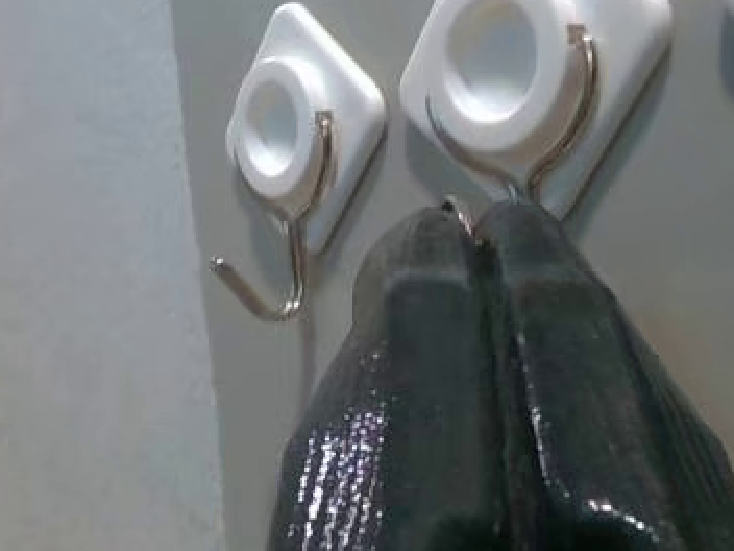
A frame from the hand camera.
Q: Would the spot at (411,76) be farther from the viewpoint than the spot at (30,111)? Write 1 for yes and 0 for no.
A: 0
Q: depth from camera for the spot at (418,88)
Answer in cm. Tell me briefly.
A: The spot at (418,88) is at a depth of 14.6cm.
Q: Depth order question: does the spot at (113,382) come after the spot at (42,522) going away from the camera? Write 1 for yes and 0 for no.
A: 0
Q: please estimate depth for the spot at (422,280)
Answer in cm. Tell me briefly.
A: The depth of the spot at (422,280) is 7.3cm.
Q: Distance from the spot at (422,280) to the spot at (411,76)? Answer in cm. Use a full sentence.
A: A straight line from the spot at (411,76) to the spot at (422,280) would be 8.2cm long.
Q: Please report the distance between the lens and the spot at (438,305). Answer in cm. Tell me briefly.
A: Measured from the camera, the spot at (438,305) is 7.2cm away.
